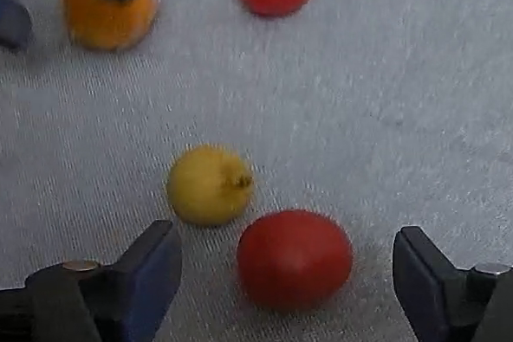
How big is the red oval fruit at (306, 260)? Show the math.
Physical size ~ 3.4 cm
Endpoints: (237, 260), (352, 260)
Apparent size = 352 - 237 = 115 px
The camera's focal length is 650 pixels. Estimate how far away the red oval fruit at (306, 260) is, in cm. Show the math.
Distance from the camera = focal length * physical size / apparent size = 650 * 3.4 / 115 = 19.2 cm
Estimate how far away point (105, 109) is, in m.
0.25
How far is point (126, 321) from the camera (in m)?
0.09
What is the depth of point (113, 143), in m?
0.24
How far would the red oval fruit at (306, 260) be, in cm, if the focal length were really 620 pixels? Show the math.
Distance from the camera = focal length * physical size / apparent size = 620 * 3.4 / 115 = 18.3 cm
